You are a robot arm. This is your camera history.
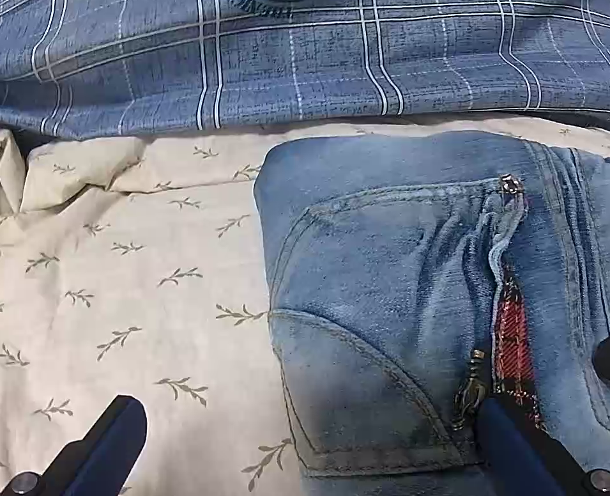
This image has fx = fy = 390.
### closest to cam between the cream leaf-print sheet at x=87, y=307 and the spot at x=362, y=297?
The spot at x=362, y=297

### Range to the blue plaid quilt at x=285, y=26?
~331 millimetres

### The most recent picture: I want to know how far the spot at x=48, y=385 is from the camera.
~162 millimetres

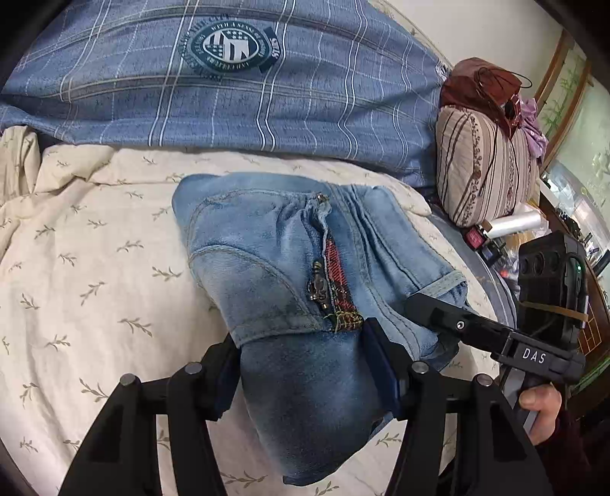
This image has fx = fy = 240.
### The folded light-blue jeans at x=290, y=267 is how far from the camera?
~119 millimetres

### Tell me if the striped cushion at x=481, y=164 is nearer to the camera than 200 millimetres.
No

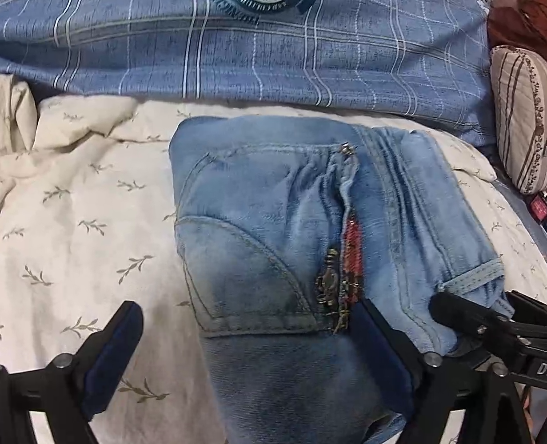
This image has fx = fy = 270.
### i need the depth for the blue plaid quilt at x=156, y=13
~212 millimetres

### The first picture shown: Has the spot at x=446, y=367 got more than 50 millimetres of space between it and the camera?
Yes

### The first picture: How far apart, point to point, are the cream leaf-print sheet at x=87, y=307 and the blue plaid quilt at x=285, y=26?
~297 millimetres

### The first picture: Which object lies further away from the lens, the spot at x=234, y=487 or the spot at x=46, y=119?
The spot at x=46, y=119

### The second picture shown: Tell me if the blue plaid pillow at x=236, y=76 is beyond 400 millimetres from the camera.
No

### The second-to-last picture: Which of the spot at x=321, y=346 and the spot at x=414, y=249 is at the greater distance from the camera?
The spot at x=414, y=249

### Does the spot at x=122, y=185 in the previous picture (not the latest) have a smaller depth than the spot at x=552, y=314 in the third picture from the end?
No

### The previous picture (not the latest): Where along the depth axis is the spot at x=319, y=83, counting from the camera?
~329 millimetres

